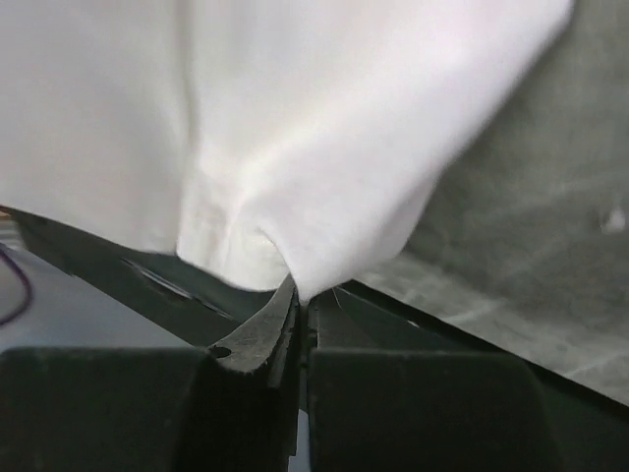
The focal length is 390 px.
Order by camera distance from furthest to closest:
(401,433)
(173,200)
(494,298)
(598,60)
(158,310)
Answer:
(158,310), (173,200), (494,298), (598,60), (401,433)

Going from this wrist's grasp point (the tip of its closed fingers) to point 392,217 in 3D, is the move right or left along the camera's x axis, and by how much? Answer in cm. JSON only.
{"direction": "right", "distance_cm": 3.4}

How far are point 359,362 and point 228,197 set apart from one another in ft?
0.596

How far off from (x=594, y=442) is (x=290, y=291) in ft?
0.521

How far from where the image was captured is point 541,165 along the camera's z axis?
0.428 feet

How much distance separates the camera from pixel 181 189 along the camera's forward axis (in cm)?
21.8

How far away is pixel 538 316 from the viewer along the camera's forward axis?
0.514ft

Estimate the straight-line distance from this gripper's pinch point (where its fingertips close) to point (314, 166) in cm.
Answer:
5.4

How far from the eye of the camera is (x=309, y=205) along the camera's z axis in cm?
17.2

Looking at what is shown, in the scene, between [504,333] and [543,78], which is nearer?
[543,78]

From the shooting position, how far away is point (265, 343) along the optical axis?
8.0 centimetres

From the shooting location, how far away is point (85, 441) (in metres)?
0.030

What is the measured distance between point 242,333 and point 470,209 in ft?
0.336

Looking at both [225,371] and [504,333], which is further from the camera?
[504,333]

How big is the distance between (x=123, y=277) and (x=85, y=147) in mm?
100

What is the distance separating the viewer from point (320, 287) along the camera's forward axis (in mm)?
125

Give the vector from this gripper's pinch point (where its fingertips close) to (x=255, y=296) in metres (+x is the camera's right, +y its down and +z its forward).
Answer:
(-0.034, 0.018, 0.077)

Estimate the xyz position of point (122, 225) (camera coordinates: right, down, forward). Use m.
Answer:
(-0.128, -0.005, 0.247)

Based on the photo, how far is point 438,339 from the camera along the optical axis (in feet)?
0.602

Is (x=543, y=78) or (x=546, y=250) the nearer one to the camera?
(x=543, y=78)

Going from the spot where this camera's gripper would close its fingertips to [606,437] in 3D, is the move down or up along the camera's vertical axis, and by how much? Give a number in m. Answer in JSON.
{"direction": "down", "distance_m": 0.070}

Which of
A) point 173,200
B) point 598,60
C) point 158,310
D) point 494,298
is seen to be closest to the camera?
point 598,60

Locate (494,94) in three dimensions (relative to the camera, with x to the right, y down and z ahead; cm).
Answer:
(5.6, -4.5, 12.5)

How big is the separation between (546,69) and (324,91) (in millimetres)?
80

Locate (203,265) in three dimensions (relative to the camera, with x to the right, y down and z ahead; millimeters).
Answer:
(-70, 19, 229)

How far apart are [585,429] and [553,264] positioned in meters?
0.084

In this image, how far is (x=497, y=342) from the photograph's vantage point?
0.562 feet
